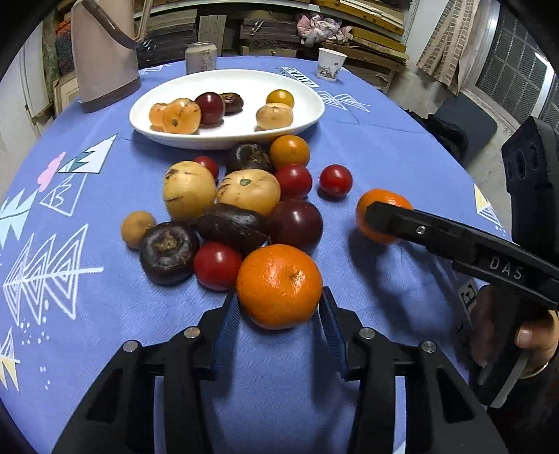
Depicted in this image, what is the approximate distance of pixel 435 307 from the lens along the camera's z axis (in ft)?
0.470

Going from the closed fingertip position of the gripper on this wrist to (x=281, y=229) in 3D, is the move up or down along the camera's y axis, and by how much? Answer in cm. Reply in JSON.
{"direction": "up", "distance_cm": 4.0}

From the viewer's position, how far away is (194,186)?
0.423 feet

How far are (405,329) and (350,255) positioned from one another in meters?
0.075

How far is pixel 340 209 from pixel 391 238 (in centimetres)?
6.3

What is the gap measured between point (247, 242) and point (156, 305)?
0.247ft

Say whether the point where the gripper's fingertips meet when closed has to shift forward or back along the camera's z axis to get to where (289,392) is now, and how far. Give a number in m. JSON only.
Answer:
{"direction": "back", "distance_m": 0.027}

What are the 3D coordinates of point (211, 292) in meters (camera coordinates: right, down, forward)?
(-0.044, 0.036, 0.131)

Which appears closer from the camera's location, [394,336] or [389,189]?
[394,336]

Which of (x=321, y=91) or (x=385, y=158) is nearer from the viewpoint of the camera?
(x=385, y=158)

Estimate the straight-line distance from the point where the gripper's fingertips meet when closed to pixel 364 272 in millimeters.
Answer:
70

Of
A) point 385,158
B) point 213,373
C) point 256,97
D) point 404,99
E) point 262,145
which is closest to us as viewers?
point 213,373

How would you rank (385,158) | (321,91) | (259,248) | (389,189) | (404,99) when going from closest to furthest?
(259,248), (389,189), (385,158), (321,91), (404,99)

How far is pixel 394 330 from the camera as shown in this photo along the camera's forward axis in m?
0.131

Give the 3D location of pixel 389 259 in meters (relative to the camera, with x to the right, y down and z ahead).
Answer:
(0.092, 0.018, 0.165)

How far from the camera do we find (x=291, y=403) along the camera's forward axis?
99 millimetres

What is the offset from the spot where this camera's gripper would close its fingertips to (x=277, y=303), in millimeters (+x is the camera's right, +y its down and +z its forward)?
(-1, -4, -32)

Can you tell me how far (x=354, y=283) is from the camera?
149 millimetres

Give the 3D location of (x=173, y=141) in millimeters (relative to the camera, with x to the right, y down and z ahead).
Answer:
(-99, -89, 166)

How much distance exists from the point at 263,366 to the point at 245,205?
10.2cm

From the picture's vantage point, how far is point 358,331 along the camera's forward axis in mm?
76

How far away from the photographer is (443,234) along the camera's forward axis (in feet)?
0.282

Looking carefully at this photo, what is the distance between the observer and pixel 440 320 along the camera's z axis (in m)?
0.137

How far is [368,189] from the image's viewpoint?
0.209 meters

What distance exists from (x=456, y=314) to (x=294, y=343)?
0.157 m

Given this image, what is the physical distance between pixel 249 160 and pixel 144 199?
0.330ft
